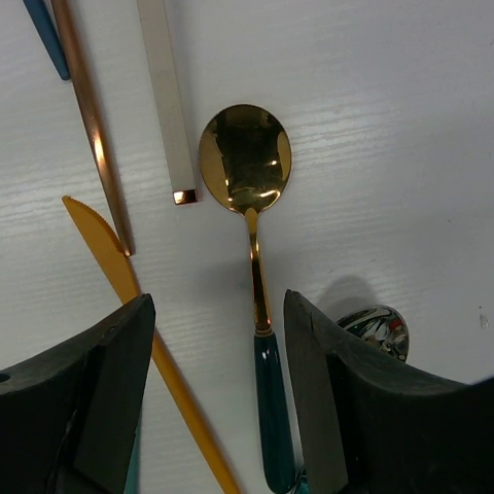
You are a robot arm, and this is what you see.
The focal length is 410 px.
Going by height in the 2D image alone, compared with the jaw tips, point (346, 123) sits higher.
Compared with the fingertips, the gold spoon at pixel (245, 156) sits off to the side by 11 mm to the right.
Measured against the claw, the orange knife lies left.
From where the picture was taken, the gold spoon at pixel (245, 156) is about 172 mm away.
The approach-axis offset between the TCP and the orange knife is 47 mm.
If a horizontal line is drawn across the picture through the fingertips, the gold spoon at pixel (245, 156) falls above it.
